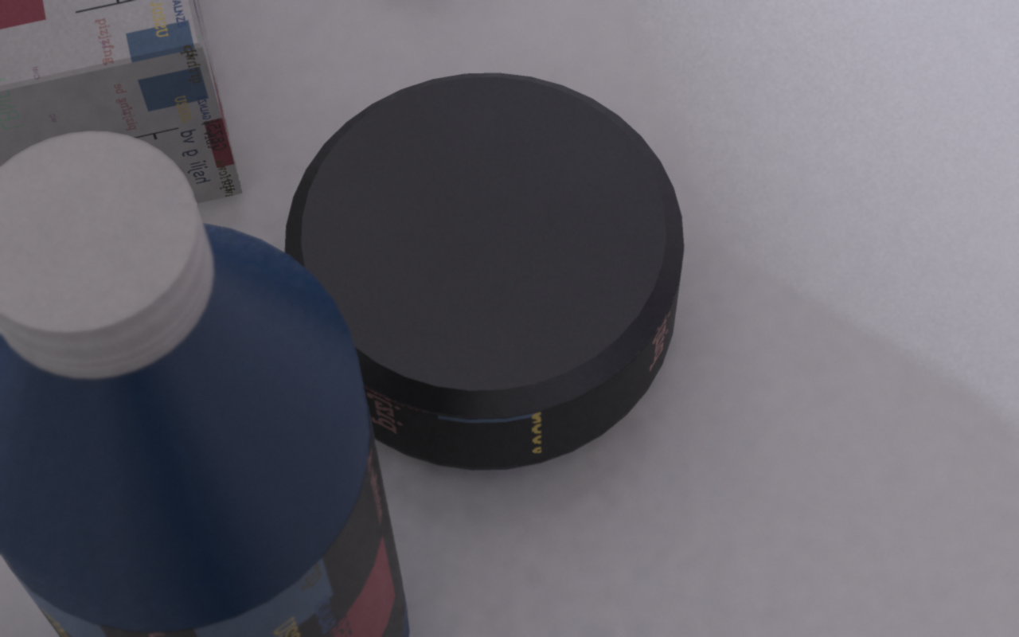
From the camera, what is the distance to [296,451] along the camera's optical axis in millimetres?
265

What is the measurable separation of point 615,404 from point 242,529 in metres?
0.140

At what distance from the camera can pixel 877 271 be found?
41.9cm

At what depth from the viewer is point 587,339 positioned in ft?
1.223

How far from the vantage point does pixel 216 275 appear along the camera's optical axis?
0.836 feet

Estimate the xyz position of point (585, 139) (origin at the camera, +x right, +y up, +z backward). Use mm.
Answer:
(16, 39, -396)

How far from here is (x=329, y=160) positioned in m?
0.394

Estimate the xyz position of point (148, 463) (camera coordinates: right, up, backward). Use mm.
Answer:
(-50, -20, -252)

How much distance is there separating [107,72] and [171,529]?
5.90 inches

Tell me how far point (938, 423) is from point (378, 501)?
0.148m

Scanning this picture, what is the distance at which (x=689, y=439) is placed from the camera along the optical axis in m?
0.400

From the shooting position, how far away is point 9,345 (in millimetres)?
242

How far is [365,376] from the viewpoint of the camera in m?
0.373

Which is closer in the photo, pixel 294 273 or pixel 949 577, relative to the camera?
pixel 294 273

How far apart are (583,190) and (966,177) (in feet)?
0.331

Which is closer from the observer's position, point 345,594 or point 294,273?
point 294,273

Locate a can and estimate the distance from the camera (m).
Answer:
(493, 265), 0.381 m

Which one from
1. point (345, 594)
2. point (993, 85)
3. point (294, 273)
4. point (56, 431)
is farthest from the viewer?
point (993, 85)
